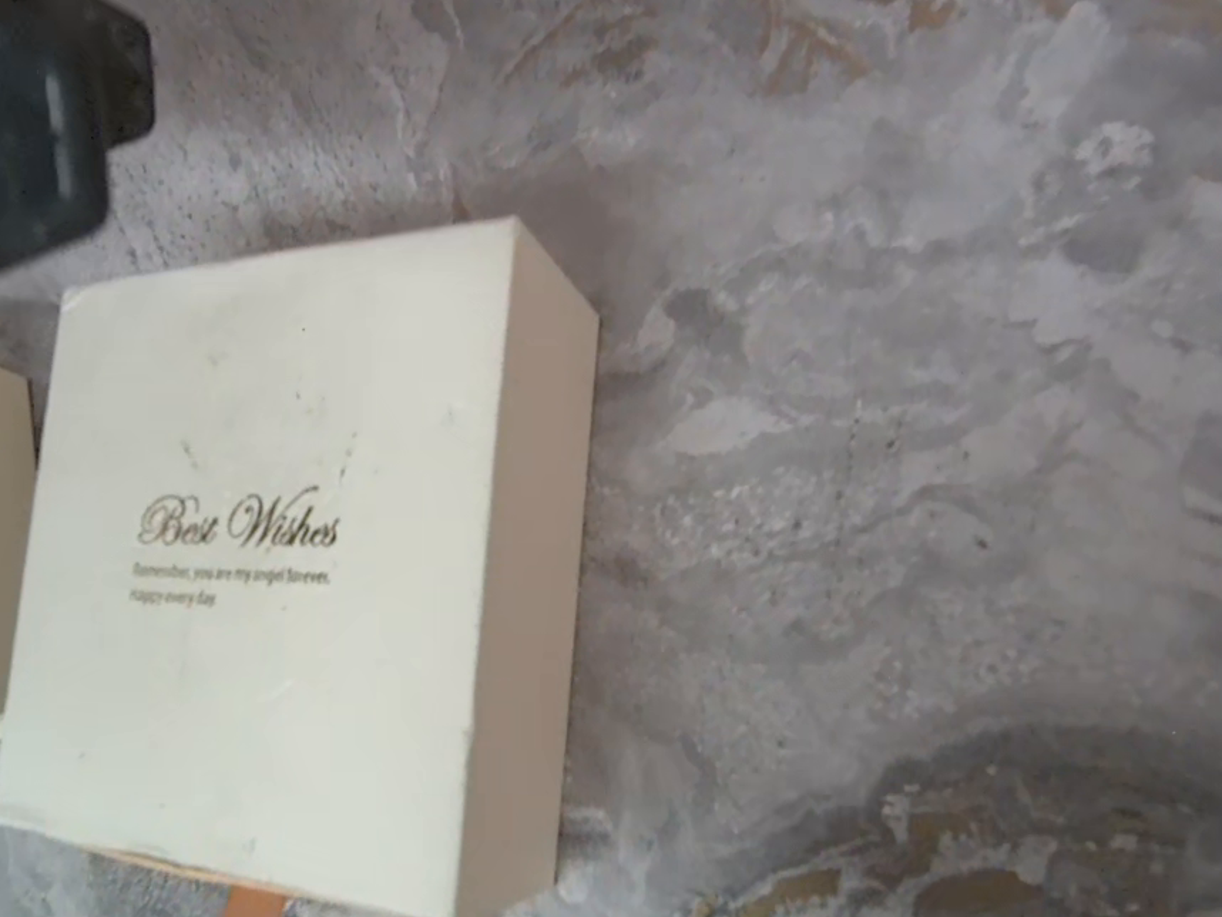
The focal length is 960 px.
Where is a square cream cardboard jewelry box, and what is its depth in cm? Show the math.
Pixel: (296, 615)
Endpoints: (270, 888), (321, 247)
Apparent size = √((321 - 270)² + (888 - 247)²) = 643 px
Real size ≈ 9.1 cm
Depth = focal length · real size / apparent size = 960 · 9.1 / 643 = 13.6 cm
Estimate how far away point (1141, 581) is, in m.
0.13
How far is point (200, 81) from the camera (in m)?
0.22
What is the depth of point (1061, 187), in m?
0.14
